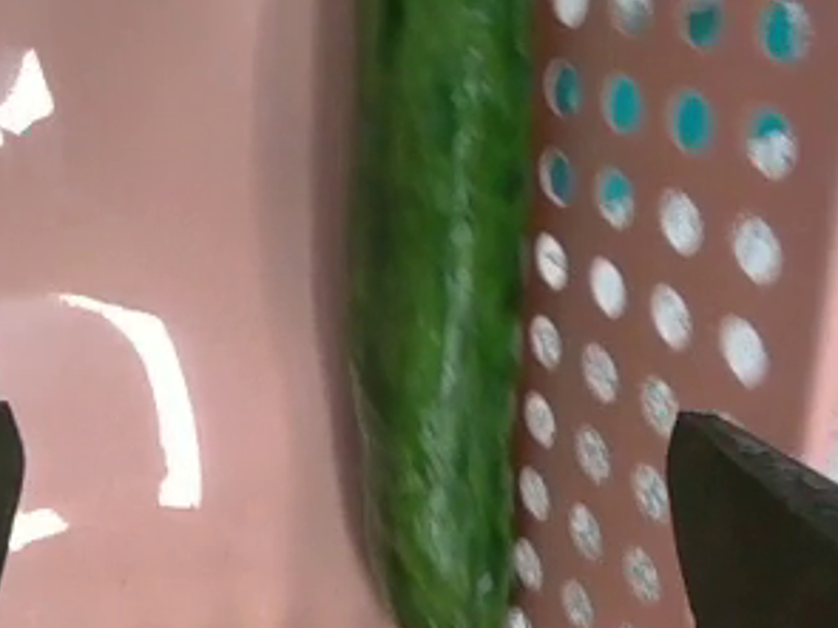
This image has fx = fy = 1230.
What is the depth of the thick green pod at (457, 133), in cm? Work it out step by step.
Actual size ≈ 2.7 cm
Opposite edges: (359, 126), (529, 139)
Apparent size = √((529 - 359)² + (139 - 126)²) = 170 px
Depth = focal length · actual size / apparent size = 1230 · 2.7 / 170 = 19.5 cm
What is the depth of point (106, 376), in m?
0.208
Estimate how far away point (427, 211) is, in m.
0.192
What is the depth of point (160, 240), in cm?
20.5
